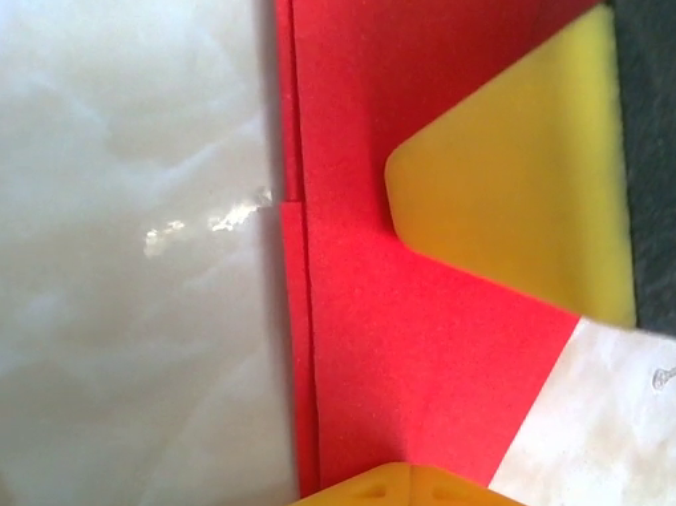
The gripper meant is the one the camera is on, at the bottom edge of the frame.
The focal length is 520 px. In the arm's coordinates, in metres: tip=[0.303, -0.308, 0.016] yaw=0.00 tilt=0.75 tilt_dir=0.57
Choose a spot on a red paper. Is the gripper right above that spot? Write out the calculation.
Red paper: pixel (433, 357)
Where the gripper would land: (400, 487)
Error right in the image ≈ 0.006 m
Error up in the image ≈ 0.024 m
Image right, in the arm's axes = (cos(yaw), sin(yaw)) = (cos(0.00), sin(0.00)) = (1.000, 0.000)
Image up, in the arm's axes = (-sin(yaw), cos(yaw)) = (0.000, 1.000)
Move = error right × image right + error up × image up = 0.006 × (1.000, 0.000) + 0.024 × (0.000, 1.000) = (0.006, 0.024) m
Goal = tip + move = (0.303, -0.308) + (0.006, 0.024) = (0.309, -0.284) m
Length of the move = √(0.006² + 0.024²) = 0.025 m
Lined up (within 0.02 m)? 0.025 ≥ 0.02, so no
